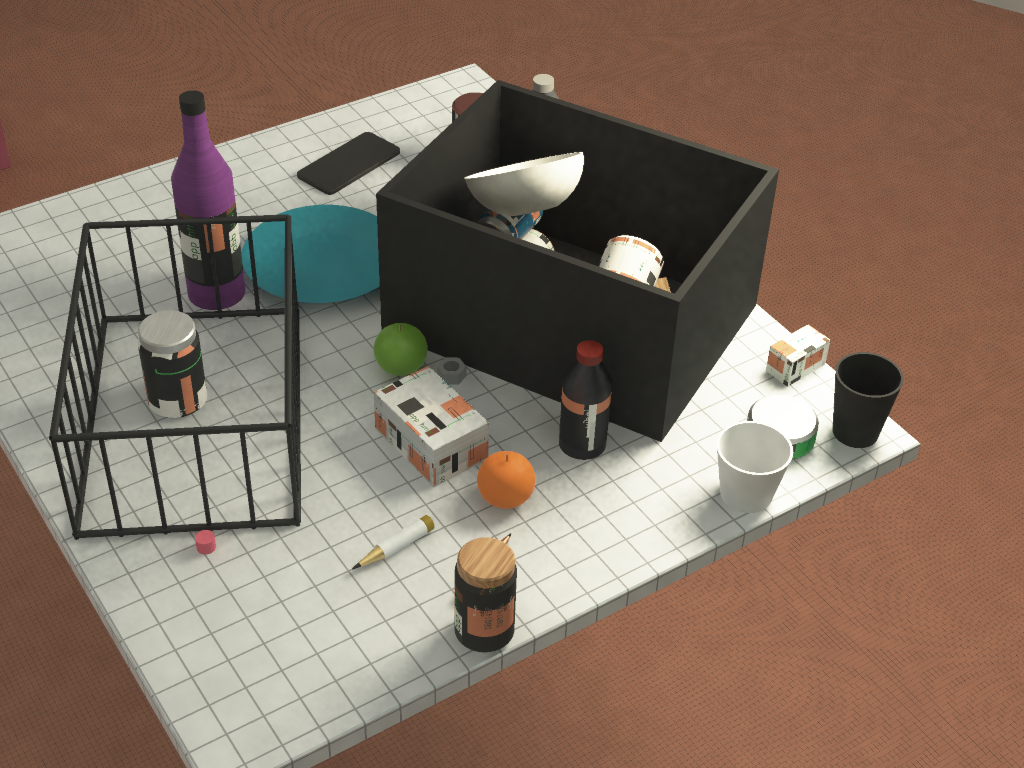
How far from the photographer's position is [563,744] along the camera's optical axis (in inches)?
103.76

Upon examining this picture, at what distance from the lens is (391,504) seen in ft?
5.945

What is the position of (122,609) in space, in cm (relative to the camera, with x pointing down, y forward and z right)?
(24.3, 168.8, -41.9)

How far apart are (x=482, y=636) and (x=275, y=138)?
1.013 metres

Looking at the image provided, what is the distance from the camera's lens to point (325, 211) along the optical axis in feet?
7.216

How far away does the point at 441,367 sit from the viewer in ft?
6.440

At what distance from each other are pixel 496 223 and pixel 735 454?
0.439 metres

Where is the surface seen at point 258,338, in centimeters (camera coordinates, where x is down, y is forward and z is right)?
(-5.9, 202.0, -32.6)

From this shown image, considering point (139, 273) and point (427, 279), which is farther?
point (139, 273)

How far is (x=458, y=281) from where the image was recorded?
190.7 centimetres

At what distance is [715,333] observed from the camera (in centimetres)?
195.0

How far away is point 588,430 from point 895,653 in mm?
1202

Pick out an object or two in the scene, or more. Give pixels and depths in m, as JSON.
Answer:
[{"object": "bottle", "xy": [206, 199], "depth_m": 1.941}, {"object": "jar", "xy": [172, 364], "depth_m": 1.843}]

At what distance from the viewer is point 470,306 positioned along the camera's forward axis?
1923 millimetres

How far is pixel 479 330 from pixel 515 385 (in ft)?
0.281

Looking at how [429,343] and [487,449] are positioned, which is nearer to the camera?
[487,449]

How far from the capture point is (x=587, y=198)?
2.115 meters

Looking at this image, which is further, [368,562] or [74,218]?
[74,218]
